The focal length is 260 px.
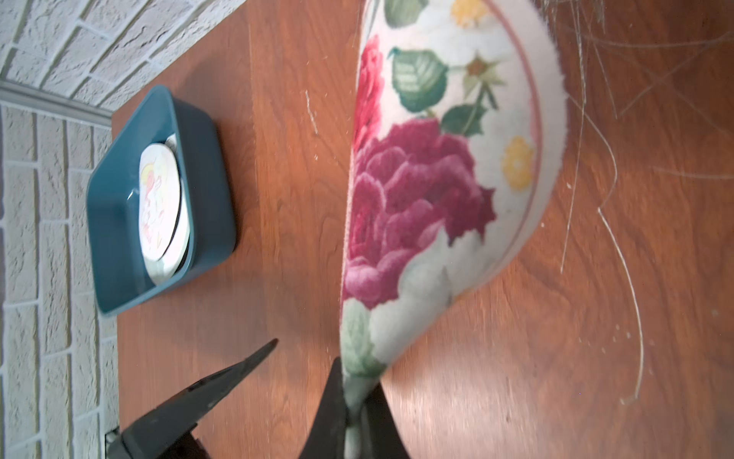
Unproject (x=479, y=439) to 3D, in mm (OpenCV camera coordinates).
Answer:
(99, 160, 206)

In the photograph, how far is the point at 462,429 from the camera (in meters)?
0.21

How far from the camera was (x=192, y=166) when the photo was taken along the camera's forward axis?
1.066 feet

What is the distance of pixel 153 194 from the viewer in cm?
42.9

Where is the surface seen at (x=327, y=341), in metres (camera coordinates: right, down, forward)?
(-0.032, 0.118, 0.283)

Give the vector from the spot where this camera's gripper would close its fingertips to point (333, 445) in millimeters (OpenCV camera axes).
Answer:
(-6, 1, -30)

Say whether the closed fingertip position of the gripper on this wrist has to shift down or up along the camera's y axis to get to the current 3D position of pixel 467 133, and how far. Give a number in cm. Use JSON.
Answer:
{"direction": "up", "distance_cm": 7.0}

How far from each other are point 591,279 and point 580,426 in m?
0.09

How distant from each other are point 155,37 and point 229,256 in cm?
36.6

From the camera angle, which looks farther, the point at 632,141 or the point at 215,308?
the point at 215,308

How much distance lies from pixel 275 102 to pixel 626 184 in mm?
336

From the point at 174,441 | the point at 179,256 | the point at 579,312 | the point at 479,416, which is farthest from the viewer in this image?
the point at 179,256

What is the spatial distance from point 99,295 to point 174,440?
48.2cm

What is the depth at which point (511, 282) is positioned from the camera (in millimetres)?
193

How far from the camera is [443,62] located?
5.8 cm

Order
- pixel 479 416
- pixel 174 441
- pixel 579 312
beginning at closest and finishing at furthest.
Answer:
pixel 174 441, pixel 579 312, pixel 479 416

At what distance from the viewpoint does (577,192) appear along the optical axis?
0.17m

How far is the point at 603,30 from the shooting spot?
0.17 meters

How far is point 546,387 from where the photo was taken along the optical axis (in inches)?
7.20

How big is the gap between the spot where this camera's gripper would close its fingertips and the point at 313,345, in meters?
0.22

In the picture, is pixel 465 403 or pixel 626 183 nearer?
pixel 626 183

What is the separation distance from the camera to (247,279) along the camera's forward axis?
0.35 meters

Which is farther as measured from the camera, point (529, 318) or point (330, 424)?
point (529, 318)

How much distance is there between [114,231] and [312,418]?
1.734 ft

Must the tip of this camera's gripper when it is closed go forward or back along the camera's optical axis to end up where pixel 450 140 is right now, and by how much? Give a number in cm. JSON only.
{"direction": "back", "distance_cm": 3.6}

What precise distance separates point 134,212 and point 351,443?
2.143ft

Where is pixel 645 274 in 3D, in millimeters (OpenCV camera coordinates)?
(177, 27, 157)
